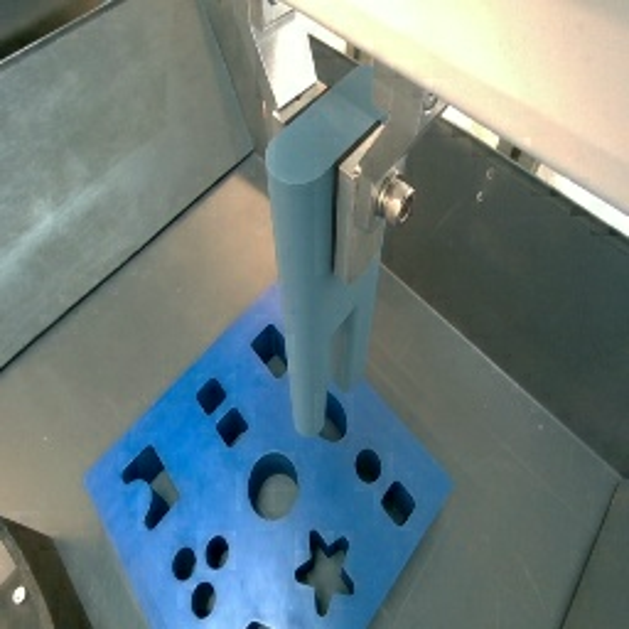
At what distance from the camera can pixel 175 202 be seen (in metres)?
0.52

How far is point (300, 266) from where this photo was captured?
13.1cm

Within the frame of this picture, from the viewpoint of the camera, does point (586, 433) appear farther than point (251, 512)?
Yes

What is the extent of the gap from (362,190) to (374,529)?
254 mm

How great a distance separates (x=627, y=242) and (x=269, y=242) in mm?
366

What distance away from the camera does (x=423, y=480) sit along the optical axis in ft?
1.06

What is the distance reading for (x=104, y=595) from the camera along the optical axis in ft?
1.10

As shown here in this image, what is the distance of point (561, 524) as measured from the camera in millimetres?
350

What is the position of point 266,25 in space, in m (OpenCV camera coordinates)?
(-0.012, -0.065, 0.114)

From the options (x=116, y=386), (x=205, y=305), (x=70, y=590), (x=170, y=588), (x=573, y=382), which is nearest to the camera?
(x=170, y=588)

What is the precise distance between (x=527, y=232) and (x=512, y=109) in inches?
12.86

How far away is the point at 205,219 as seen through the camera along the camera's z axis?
0.52 m

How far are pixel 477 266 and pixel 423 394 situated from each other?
11.4 centimetres

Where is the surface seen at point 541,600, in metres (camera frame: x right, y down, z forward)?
(0.201, 0.184, 0.325)

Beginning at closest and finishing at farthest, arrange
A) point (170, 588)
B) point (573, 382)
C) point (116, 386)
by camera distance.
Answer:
point (170, 588), point (573, 382), point (116, 386)

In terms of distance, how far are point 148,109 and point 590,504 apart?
569 millimetres

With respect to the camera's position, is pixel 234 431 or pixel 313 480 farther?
pixel 234 431

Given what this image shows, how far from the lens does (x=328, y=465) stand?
1.083 feet

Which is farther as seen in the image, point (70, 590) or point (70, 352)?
point (70, 352)

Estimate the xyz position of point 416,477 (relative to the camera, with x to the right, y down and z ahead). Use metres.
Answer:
(0.092, 0.104, 0.324)

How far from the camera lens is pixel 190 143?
0.51 m

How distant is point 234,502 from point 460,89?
303mm

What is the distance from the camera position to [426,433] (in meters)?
0.39
